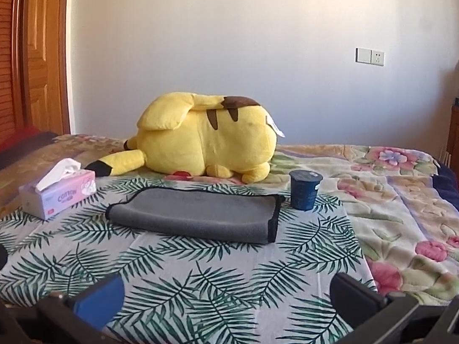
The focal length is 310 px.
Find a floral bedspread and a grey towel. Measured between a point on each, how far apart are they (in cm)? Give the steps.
Floral bedspread: at (420, 248), depth: about 50.4 cm
Grey towel: at (200, 214), depth: about 53.9 cm
Difference in the image plane: about 41.5 cm
Depth difference = 53.9 - 50.4 = 3.5 cm
Straight-line distance = sqrt(difference in the image plane^2 + depth difference^2) = sqrt(41.5^2 + 3.5^2) = 41.6 cm
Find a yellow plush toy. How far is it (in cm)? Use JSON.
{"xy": [216, 136], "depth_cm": 79.3}
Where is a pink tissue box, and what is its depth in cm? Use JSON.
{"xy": [62, 195], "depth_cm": 55.0}
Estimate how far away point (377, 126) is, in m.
1.635
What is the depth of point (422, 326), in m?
0.073
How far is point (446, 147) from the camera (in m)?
1.577
